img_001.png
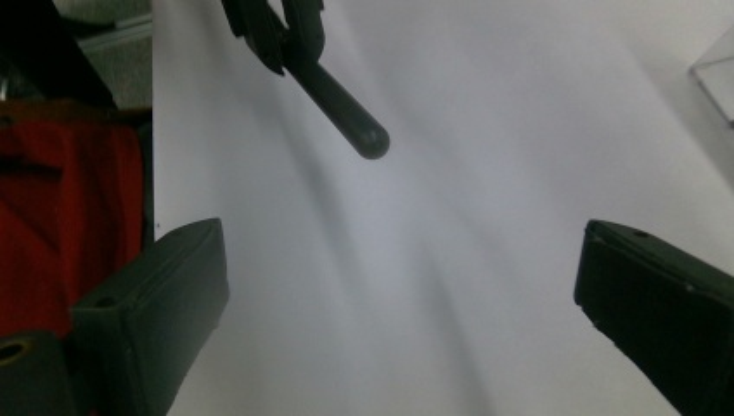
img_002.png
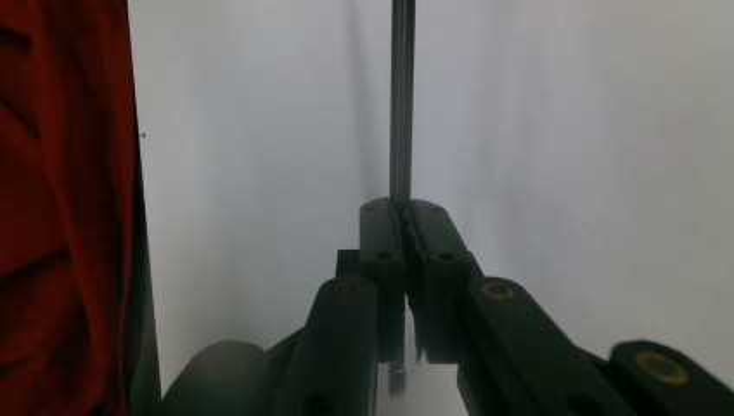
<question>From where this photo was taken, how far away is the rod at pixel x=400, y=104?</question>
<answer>3.6 inches, roughly.</answer>
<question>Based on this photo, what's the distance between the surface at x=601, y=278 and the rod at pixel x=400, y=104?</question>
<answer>That's roughly 4.5 inches.</answer>
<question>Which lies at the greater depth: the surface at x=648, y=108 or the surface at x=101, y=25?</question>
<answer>The surface at x=101, y=25, by depth.</answer>
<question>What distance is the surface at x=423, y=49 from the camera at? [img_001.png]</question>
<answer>9.4 inches or so.</answer>
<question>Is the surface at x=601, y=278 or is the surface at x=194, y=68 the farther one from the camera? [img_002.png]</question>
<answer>It would be the surface at x=194, y=68.</answer>
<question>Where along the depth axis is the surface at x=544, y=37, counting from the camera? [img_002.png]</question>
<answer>Its depth is about 6.1 inches.</answer>
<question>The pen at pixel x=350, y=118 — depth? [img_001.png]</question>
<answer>The camera is 5.0 inches from the pen at pixel x=350, y=118.</answer>
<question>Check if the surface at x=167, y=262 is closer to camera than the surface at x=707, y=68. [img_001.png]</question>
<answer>Yes.</answer>
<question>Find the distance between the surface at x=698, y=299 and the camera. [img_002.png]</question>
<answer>About 5.7 inches from the camera.</answer>
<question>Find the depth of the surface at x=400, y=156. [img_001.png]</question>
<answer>Its depth is about 8.3 inches.</answer>
